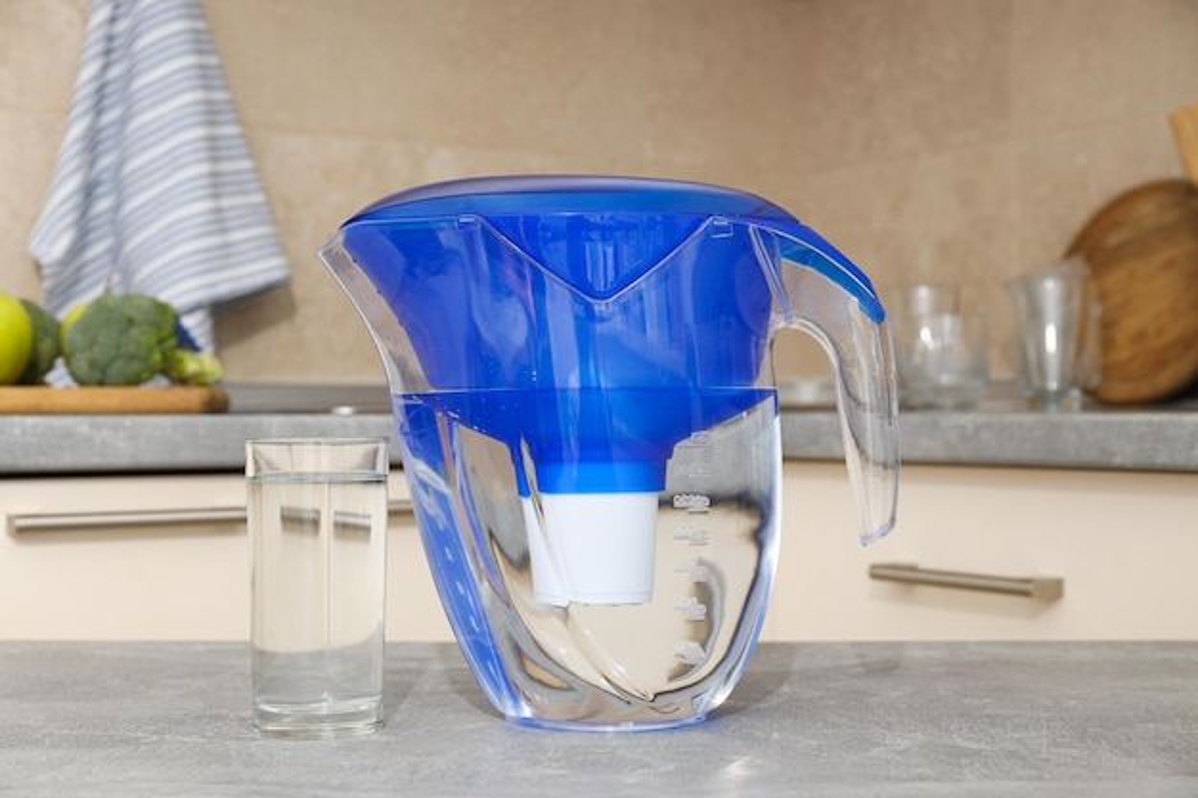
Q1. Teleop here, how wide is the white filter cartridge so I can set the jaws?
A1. 5.6 centimetres

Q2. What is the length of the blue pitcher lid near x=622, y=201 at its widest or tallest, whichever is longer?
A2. 23.3 centimetres

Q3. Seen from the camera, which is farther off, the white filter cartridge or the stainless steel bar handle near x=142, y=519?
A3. the stainless steel bar handle

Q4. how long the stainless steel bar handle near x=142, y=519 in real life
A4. 37.6 centimetres

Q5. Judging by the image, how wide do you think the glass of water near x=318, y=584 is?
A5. 5.7 centimetres

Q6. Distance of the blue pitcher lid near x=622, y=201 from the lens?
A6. 108.8 centimetres

